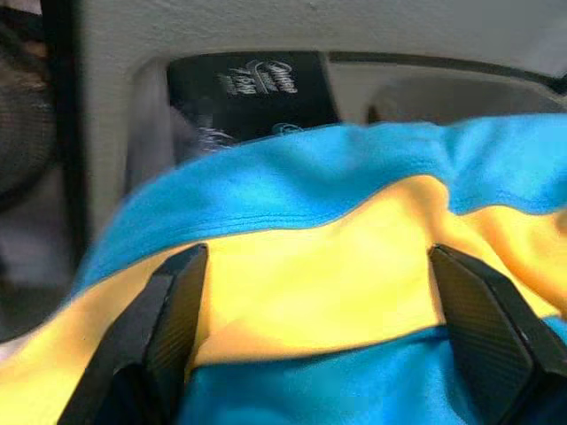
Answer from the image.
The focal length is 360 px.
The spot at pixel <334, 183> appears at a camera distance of 12.0 cm.
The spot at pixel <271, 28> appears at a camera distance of 39.8 cm.
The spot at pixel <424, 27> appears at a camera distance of 44.2 cm.
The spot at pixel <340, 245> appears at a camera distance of 10.7 cm.
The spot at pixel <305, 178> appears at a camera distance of 12.1 cm.
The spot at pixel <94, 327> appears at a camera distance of 9.6 cm.
